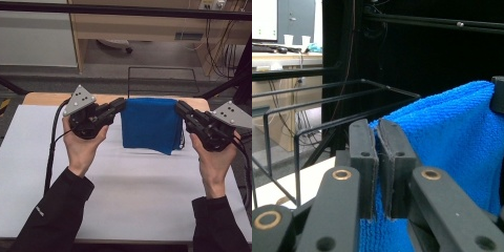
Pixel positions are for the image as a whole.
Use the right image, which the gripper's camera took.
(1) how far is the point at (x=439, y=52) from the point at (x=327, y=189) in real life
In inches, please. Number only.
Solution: 49.0
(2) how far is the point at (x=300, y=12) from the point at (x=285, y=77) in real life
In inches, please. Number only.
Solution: 156.3
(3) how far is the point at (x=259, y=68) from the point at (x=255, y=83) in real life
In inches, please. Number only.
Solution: 3.8
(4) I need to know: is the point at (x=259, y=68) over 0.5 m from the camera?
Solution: yes
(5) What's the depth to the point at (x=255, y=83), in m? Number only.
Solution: 1.301
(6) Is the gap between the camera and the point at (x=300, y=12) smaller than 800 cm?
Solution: yes
